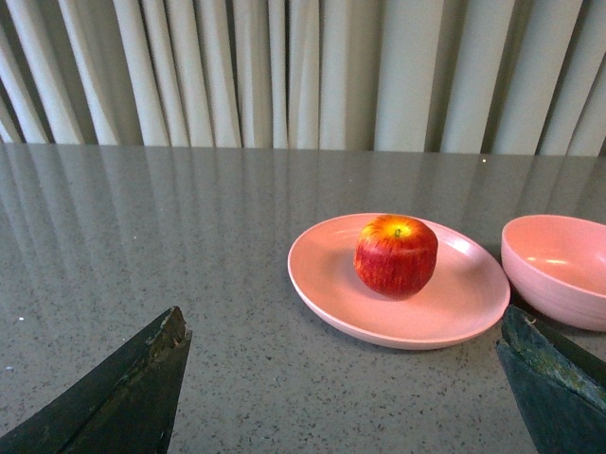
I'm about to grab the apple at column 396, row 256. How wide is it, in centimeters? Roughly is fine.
7 cm

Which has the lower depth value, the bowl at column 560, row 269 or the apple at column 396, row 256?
The apple

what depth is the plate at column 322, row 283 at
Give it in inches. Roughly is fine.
14 in

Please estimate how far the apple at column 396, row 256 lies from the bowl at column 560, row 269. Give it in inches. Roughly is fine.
8 in

